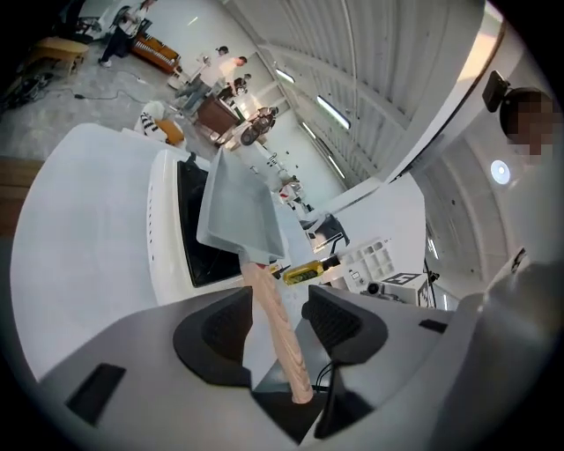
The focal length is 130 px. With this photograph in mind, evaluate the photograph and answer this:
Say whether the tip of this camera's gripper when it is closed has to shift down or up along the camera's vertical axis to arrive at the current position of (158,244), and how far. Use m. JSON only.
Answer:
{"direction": "up", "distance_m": 0.023}

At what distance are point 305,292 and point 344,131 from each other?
4164 millimetres

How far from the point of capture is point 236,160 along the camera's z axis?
0.25 meters

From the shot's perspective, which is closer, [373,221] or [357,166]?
[373,221]

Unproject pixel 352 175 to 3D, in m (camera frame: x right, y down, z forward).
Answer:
(2.669, -1.799, 4.507)

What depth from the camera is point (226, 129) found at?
2.77 metres

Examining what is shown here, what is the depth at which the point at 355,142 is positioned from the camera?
2.94m

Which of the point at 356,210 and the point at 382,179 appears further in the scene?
the point at 356,210

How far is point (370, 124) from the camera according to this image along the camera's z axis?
6.314 ft

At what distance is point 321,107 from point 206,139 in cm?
347.1

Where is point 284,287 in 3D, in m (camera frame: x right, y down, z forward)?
(0.011, 0.240, 0.466)

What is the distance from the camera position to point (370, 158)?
2772mm

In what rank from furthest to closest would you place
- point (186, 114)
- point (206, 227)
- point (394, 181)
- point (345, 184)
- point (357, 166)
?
point (345, 184) > point (357, 166) > point (394, 181) > point (186, 114) > point (206, 227)

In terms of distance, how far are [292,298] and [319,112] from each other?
483.4cm

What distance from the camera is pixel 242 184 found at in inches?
11.10

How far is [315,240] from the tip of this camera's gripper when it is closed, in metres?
2.48

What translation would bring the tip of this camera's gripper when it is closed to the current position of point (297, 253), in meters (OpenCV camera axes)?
(0.086, 0.121, 0.646)

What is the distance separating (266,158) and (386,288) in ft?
13.41

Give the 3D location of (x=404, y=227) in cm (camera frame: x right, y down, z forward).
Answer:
(330.0, 11.6, 279.1)

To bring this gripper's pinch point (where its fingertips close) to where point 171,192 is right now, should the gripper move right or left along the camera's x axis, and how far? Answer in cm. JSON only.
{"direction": "left", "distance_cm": 18.8}

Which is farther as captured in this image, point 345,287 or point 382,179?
point 345,287

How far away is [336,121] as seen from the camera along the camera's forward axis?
10.306 ft

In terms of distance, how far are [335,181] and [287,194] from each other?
209.59 inches

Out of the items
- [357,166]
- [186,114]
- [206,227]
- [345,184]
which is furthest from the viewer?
[345,184]

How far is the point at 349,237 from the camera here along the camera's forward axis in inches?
130.29

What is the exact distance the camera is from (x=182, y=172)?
204mm

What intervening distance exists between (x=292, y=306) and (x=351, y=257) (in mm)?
3409
